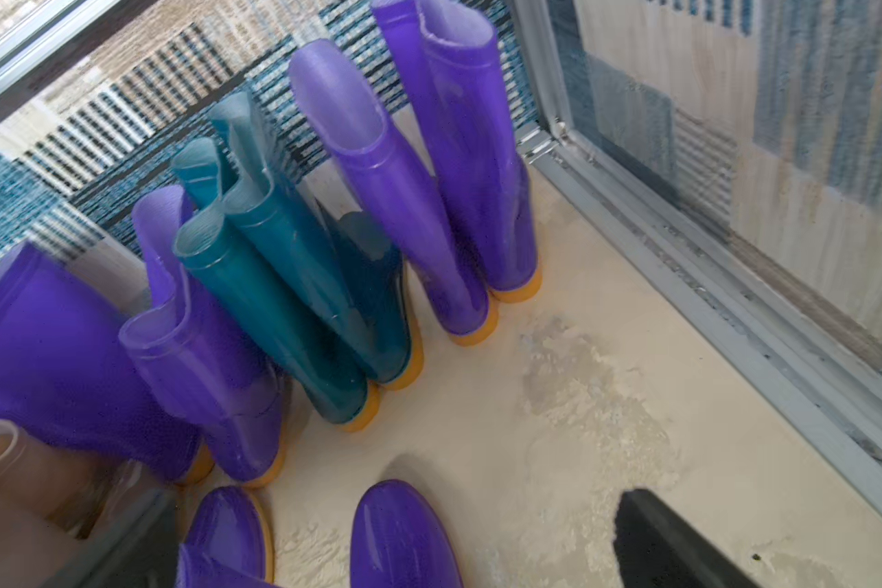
1. The tall purple rain boot located at (x=439, y=35) right of the gripper? Answer yes or no.
Yes
2. I'd like to know the vertical offset, gripper frame, from my fingers' line to the tall purple rain boot located at (x=439, y=35).
Up 75 mm
3. In the direction the gripper is pointing, how far off is the tall purple rain boot located at (x=439, y=35)?
272 mm
